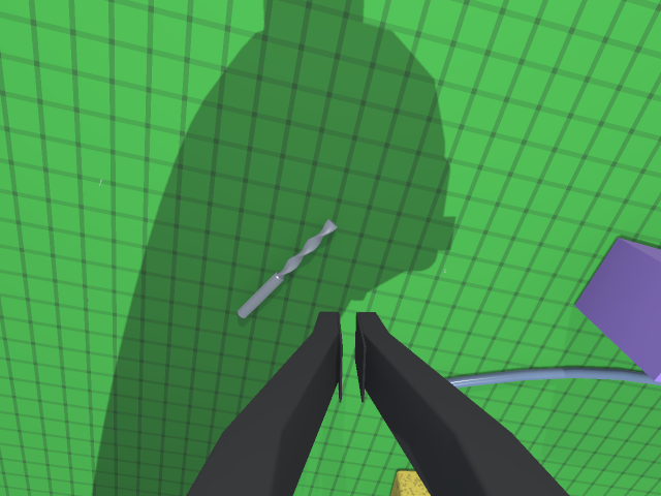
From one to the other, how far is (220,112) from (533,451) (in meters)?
0.255

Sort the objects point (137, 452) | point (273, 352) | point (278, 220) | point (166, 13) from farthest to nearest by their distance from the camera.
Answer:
point (137, 452) → point (273, 352) → point (278, 220) → point (166, 13)

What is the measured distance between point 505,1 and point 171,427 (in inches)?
10.17

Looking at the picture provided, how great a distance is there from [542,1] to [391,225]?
97mm

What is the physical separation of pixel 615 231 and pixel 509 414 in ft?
0.379

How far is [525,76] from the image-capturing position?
0.145 meters

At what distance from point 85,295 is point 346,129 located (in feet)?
0.476

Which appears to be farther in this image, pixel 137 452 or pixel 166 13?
pixel 137 452

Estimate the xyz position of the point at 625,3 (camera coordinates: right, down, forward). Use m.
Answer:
(0.104, -0.086, 0.135)

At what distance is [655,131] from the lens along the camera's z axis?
6.05 inches

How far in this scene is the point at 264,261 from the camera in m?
0.177

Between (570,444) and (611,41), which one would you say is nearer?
(611,41)

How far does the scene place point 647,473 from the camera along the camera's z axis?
24.2 centimetres

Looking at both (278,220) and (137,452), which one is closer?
(278,220)

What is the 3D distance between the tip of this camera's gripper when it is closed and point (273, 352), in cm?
6.7

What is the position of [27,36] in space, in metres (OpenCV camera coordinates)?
(-0.109, -0.076, 0.138)

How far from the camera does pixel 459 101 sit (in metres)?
0.148

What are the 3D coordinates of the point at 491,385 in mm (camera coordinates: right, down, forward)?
(88, 75, 210)

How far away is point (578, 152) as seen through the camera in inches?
6.18

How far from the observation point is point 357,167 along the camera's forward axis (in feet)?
0.521

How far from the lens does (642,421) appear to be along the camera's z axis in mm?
222

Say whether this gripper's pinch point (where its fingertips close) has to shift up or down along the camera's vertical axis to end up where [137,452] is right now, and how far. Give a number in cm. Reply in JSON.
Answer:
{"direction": "down", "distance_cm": 8.9}

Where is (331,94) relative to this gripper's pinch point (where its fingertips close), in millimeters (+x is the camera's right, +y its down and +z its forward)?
(-6, -92, 0)

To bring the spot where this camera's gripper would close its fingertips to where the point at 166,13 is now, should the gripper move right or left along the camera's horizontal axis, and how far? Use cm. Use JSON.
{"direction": "left", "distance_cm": 6.4}

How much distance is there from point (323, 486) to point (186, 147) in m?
0.219

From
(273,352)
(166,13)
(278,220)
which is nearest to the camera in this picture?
(166,13)

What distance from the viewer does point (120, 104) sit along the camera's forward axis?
0.148 m
